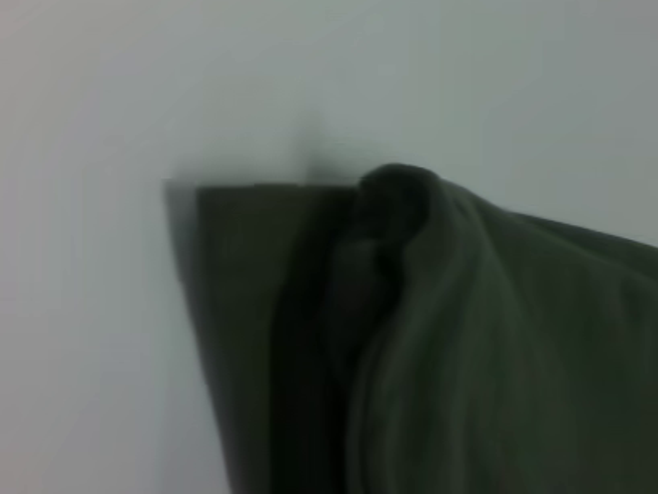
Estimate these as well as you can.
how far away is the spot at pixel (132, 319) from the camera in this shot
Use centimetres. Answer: 16.2 cm
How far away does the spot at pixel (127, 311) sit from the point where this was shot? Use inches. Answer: 6.3 in
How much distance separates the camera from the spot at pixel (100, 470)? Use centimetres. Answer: 15.3 cm
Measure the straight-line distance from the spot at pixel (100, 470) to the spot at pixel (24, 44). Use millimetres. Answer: 69 mm
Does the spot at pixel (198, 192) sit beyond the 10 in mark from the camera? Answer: no
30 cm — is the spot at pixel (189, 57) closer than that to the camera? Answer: yes
